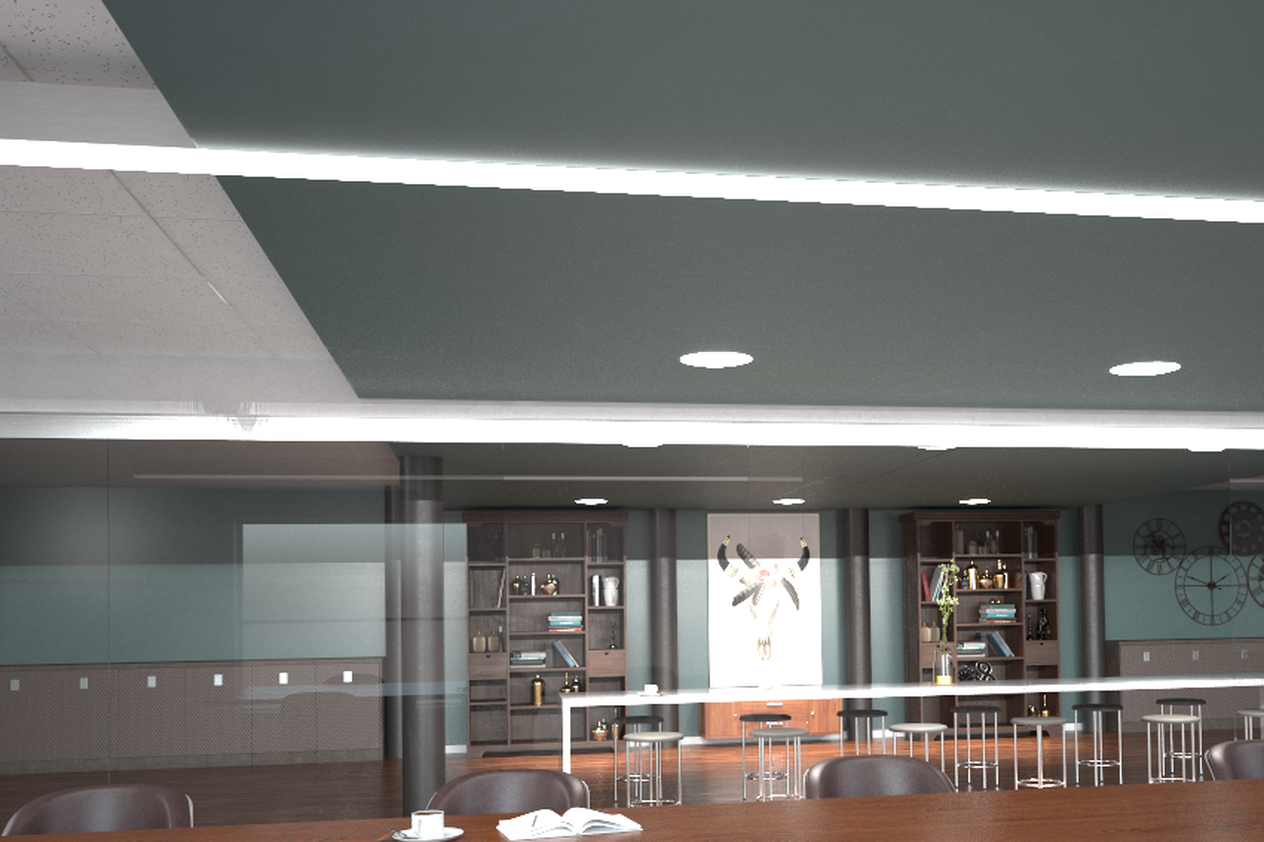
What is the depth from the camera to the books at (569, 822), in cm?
287.2
